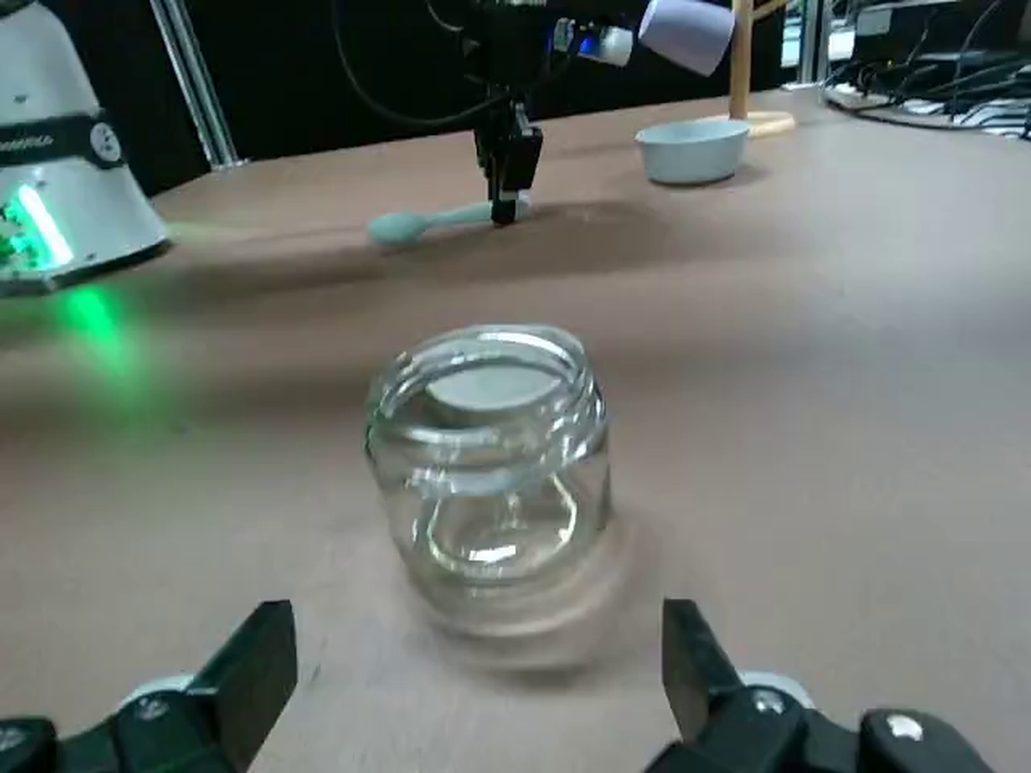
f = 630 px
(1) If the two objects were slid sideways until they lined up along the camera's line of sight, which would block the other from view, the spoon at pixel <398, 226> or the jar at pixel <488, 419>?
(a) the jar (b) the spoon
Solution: a
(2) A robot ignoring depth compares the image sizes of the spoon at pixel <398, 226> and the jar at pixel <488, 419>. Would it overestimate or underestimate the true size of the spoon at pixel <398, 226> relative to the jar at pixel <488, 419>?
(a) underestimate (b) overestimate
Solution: a
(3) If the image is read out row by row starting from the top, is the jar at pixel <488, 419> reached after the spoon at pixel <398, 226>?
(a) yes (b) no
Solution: a
